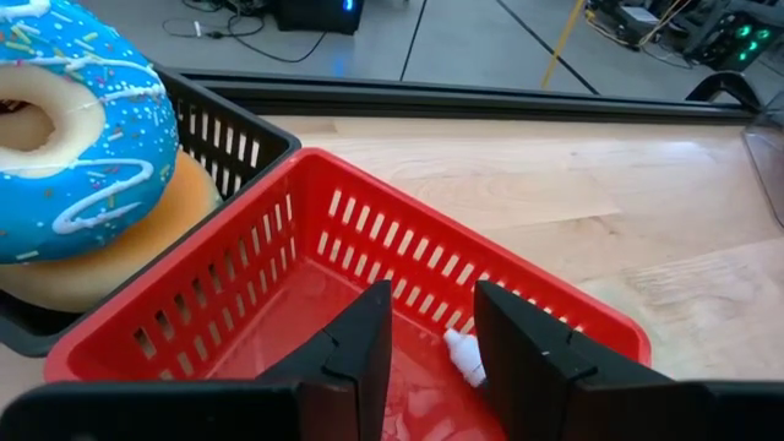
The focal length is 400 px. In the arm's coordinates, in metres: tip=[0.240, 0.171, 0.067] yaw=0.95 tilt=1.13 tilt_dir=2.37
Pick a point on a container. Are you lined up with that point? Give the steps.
Container: pixel (320, 233)
Spot straight below the gripper: (362, 392)
Offset right in the image: about -0.029 m
Offset up in the image: about 0.061 m
Image right, in the arm's axes = (cos(yaw), sin(yaw)) = (cos(0.95), sin(0.95)) = (0.582, 0.813)
Image up, in the arm's axes = (-sin(yaw), cos(yaw)) = (-0.813, 0.582)
Move = offset right * image right + offset up * image up = -0.029 * (0.582, 0.813) + 0.061 * (-0.813, 0.582) = (-0.066, 0.012) m
Goal = tip + move = (0.240, 0.171) + (-0.066, 0.012) = (0.174, 0.183) m
Length of the move = sqrt((-0.066)^2 + 0.012^2) = 0.067 m
Lined up (within 0.02 m)? 0.067 >= 0.02, so no
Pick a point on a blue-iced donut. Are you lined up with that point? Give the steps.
Blue-iced donut: pixel (82, 184)
Spot straight below the gripper: (362, 392)
Offset right in the image: about -0.105 m
Offset up in the image: about 0.030 m
Image right, in the arm's axes = (cos(yaw), sin(yaw)) = (cos(0.95), sin(0.95)) = (0.582, 0.813)
Image up, in the arm's axes = (-sin(yaw), cos(yaw)) = (-0.813, 0.582)
Move = offset right * image right + offset up * image up = -0.105 * (0.582, 0.813) + 0.030 * (-0.813, 0.582) = (-0.085, -0.068) m
Goal = tip + move = (0.240, 0.171) + (-0.085, -0.068) = (0.155, 0.103) m
Length of the move = sqrt((-0.085)^2 + (-0.068)^2) = 0.109 m
Lined up (within 0.02 m)? 0.109 >= 0.02, so no
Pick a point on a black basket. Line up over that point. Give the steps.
Black basket: pixel (238, 161)
Spot straight below the gripper: (362, 392)
Offset right in the image: about -0.073 m
Offset up in the image: about 0.085 m
Image right, in the arm's axes = (cos(yaw), sin(yaw)) = (cos(0.95), sin(0.95)) = (0.582, 0.813)
Image up, in the arm's axes = (-sin(yaw), cos(yaw)) = (-0.813, 0.582)
Move = offset right * image right + offset up * image up = -0.073 * (0.582, 0.813) + 0.085 * (-0.813, 0.582) = (-0.112, -0.010) m
Goal = tip + move = (0.240, 0.171) + (-0.112, -0.010) = (0.128, 0.161) m
Length of the move = sqrt((-0.112)^2 + (-0.010)^2) = 0.112 m
Lined up to begin with (within 0.02 m)? 0.112 >= 0.02, so no
